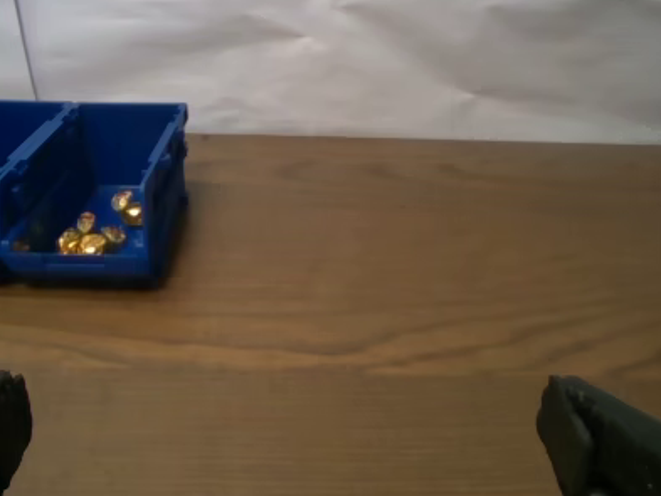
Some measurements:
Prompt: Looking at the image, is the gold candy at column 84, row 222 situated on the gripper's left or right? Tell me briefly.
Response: Going by the photo, left.

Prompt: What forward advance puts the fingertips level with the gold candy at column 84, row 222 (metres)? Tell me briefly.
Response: Approximately 0.288 m.

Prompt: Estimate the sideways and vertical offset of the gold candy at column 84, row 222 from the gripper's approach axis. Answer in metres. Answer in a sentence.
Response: Move the gripper 0.162 m left and 0.134 m down.

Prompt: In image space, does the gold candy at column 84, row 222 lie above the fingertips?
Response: Yes.

